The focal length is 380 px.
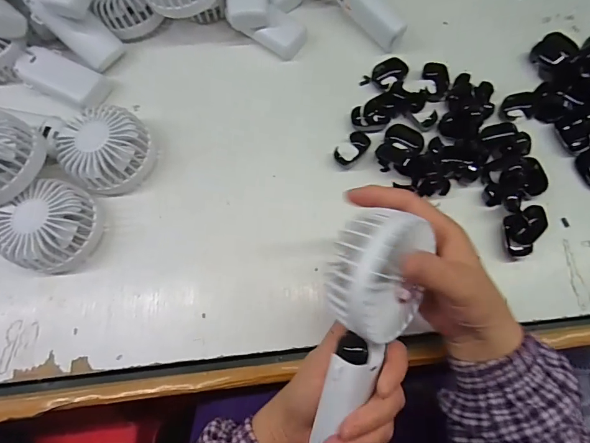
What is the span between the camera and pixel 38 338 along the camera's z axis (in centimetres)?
39.0

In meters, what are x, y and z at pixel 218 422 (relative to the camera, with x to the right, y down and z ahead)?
(-0.063, 0.168, 0.329)

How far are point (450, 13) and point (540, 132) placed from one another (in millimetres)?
187

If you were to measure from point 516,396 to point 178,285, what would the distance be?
31.3 centimetres

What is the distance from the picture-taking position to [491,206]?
0.382 m

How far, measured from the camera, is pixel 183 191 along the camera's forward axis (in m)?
0.427

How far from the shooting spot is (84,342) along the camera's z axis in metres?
0.385

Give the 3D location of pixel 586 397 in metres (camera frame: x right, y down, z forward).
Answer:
(0.669, 0.405, 0.823)

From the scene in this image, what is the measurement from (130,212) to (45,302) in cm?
11.5

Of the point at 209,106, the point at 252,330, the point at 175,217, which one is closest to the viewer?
the point at 252,330

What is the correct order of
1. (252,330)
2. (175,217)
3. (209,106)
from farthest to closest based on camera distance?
(209,106), (175,217), (252,330)

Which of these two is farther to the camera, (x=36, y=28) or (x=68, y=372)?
(x=36, y=28)

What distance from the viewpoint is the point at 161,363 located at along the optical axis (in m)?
0.374

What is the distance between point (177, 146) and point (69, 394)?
0.272m

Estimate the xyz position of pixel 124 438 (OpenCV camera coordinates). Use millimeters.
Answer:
(-273, 351, 649)

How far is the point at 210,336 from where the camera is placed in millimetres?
375

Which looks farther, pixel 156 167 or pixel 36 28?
pixel 36 28

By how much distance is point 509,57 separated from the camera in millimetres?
436

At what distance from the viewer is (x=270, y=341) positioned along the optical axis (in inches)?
14.50

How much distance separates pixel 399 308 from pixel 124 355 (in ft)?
0.891

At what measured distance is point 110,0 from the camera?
1.464 feet

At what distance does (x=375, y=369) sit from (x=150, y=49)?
1.436 ft
